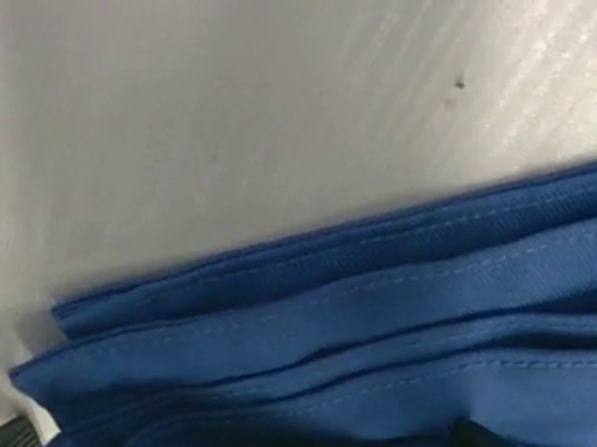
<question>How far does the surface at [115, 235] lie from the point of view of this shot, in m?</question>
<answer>Roughly 0.11m.</answer>
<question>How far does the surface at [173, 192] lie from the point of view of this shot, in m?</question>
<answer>Roughly 0.11m.</answer>
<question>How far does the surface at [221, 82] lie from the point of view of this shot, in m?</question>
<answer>Roughly 0.10m.</answer>
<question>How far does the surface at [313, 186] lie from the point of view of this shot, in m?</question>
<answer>Roughly 0.11m.</answer>
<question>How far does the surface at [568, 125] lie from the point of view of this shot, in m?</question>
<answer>Roughly 0.11m.</answer>
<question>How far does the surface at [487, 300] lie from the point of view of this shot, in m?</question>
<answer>Roughly 0.12m.</answer>
